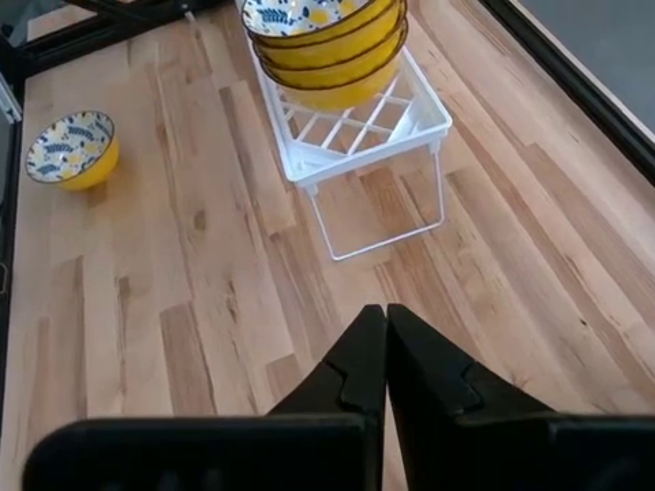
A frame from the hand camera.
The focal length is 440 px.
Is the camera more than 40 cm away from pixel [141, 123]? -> yep
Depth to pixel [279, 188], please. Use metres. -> 0.545 m
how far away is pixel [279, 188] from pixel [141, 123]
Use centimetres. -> 26.8 cm
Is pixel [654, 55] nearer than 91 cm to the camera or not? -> nope
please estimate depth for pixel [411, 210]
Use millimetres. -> 490 mm
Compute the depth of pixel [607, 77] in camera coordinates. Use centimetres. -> 154.0 cm
